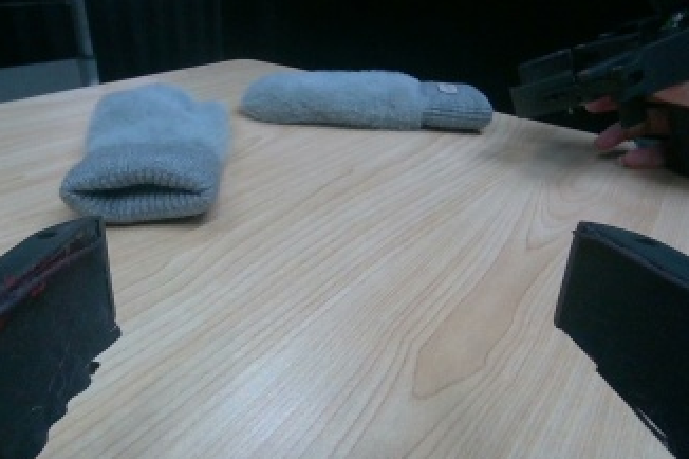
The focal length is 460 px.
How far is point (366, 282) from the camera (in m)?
0.216
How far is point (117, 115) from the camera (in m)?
0.314
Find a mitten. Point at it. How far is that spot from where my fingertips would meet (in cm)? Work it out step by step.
Where the fingertips would meet: pixel (333, 246), depth ≈ 11.2 cm
Mitten: pixel (370, 98), depth ≈ 39.7 cm
Forward = object depth − fingertip depth = 39.7 − 11.2 = 28.5 cm
Right of the fingertips ≈ 6.0 cm
Down from the fingertips ≈ -11.1 cm
Straight-line distance = √(forward² + right² + down²) = √(28.5² + 6.0² + (-11.1)²) = 31.2 cm
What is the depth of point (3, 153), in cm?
34.1
